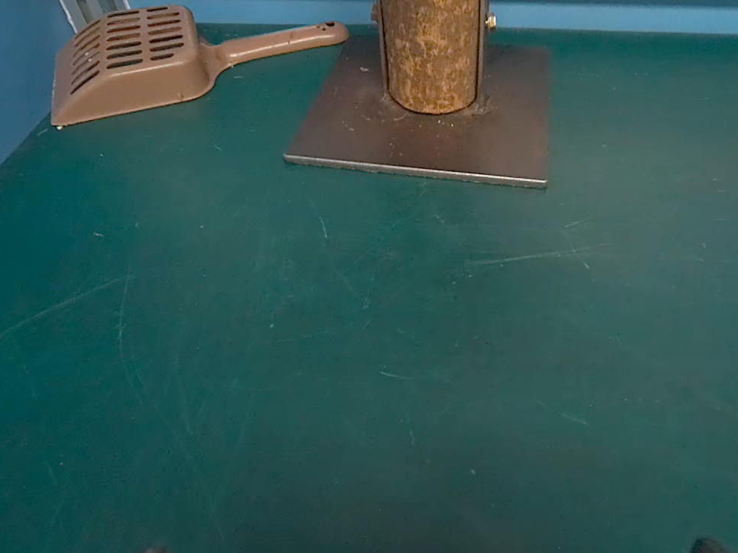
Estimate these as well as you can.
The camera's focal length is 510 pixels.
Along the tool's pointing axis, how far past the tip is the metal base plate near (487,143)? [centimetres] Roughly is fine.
21 cm
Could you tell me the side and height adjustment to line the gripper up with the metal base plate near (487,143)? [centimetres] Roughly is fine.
right by 3 cm / up by 1 cm
